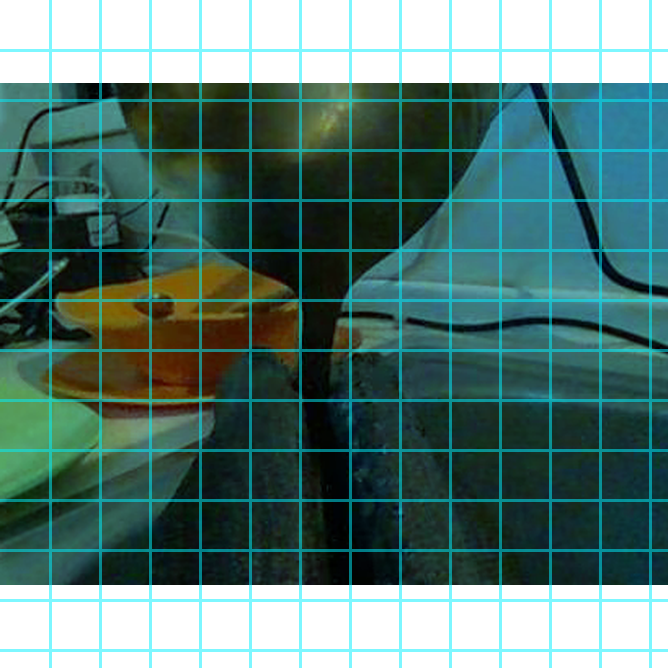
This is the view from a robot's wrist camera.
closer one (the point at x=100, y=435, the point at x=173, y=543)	point at x=173, y=543
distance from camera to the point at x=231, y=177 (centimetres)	9.4
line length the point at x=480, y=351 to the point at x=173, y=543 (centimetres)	41.9
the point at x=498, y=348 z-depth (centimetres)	47.7
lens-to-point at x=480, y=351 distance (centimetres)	46.5
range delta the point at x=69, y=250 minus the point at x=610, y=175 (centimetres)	28.0
